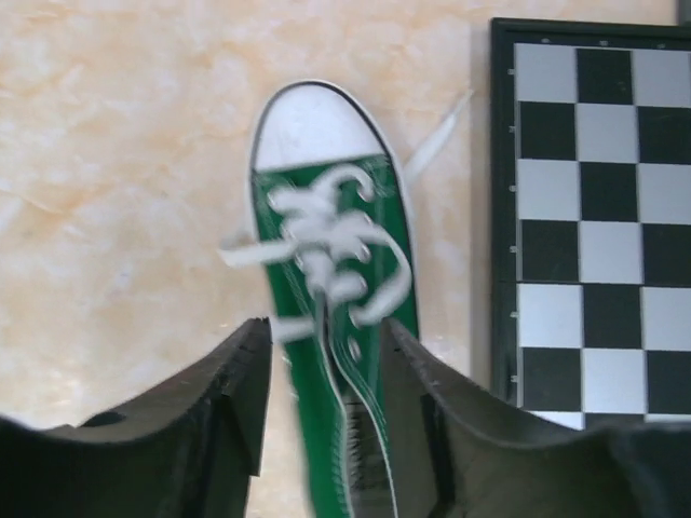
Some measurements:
remaining stroke from the gripper tips to the green sneaker near (x=328, y=229):
9.4 centimetres
